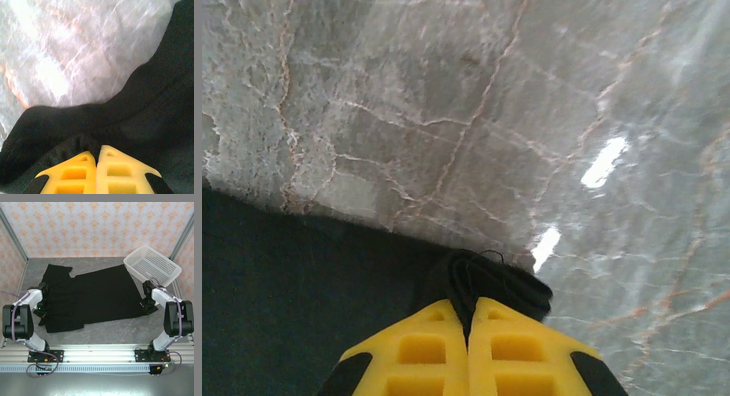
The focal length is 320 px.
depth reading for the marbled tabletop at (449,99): 3.5 in
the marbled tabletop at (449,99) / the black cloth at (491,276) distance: 2.2 in
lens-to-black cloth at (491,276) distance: 4.0 in
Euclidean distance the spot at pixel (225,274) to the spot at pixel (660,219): 5.6 in
